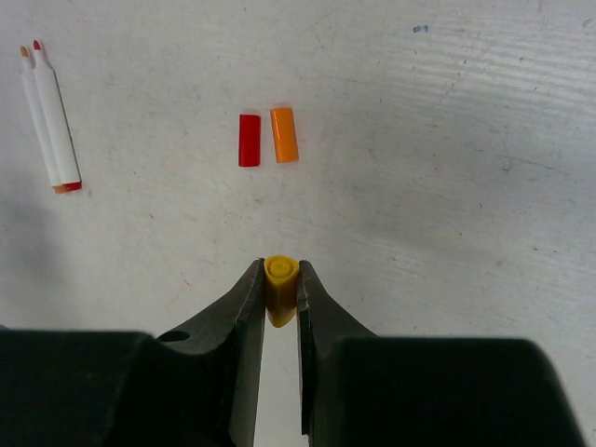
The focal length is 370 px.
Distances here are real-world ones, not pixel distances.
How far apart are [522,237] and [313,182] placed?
4.45 inches

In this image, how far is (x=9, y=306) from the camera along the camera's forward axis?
0.410 m

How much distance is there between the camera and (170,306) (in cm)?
29.7

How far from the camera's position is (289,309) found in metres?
0.136

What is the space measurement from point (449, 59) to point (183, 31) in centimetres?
15.6

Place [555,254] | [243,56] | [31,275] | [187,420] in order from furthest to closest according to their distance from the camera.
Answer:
[31,275]
[243,56]
[555,254]
[187,420]

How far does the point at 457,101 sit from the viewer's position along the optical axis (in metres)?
0.173

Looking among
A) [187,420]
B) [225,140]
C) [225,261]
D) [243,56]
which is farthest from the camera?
[225,261]

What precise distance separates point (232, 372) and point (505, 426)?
48 millimetres

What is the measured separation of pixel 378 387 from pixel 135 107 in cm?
27.2

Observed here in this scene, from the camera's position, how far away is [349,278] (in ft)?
0.734

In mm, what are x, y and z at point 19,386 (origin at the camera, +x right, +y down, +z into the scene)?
(-24, 14, 32)

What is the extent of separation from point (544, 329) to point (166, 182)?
249 mm

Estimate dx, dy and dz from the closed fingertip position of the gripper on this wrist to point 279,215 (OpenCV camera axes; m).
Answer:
(-0.005, -0.025, 0.082)

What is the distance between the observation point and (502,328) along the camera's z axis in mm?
195

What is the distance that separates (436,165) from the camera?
0.608ft

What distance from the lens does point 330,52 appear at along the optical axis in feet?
0.626

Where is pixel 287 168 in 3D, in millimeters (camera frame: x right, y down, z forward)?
(-7, -37, 220)

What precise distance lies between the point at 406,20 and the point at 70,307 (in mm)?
379

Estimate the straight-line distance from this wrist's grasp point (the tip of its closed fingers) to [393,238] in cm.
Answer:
8.3

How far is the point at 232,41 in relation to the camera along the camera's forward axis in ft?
0.692

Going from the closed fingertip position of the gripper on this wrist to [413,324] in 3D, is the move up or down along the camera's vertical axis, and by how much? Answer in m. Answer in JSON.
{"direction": "down", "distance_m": 0.040}

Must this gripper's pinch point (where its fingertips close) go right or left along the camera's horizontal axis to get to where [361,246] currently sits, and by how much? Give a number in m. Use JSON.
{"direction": "right", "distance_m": 0.044}

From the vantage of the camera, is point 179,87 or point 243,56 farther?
point 179,87

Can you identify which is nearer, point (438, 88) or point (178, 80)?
point (438, 88)

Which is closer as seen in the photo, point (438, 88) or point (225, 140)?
point (438, 88)

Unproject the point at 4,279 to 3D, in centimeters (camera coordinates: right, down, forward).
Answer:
(-32.4, 5.6, 39.7)
